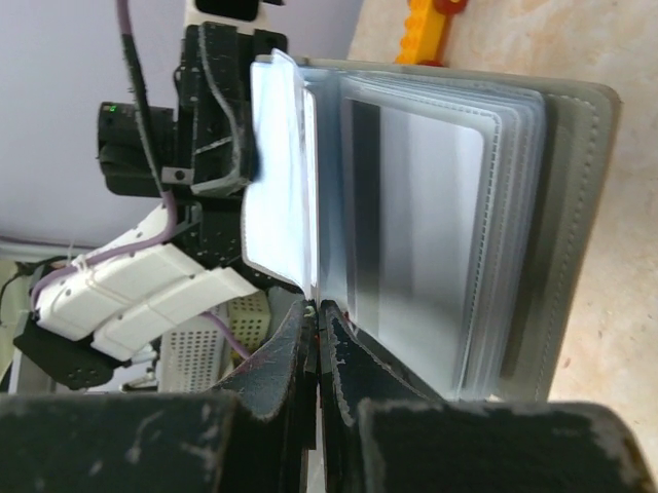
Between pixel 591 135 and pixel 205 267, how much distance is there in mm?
370

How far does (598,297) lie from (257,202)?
0.617ft

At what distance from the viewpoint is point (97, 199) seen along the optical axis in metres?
0.70

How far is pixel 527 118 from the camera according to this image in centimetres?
10.6

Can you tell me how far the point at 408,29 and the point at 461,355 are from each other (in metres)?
0.35

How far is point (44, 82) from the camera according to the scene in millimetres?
594

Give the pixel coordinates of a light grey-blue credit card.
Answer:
[311, 205]

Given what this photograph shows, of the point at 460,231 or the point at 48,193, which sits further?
the point at 48,193

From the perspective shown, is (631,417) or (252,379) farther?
(631,417)

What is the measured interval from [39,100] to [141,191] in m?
0.38

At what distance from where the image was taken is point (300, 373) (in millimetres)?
89

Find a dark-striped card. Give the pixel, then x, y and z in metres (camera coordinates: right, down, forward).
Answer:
(366, 205), at (0.013, -0.014, 0.159)

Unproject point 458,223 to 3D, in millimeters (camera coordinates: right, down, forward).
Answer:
(37, -7, 127)

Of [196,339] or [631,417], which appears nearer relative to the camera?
[631,417]

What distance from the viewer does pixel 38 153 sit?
64.6 centimetres

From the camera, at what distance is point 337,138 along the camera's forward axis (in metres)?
0.16

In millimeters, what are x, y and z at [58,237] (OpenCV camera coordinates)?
(-449, -14, 731)

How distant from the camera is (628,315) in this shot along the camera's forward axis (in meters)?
0.22

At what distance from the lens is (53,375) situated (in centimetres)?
47.3
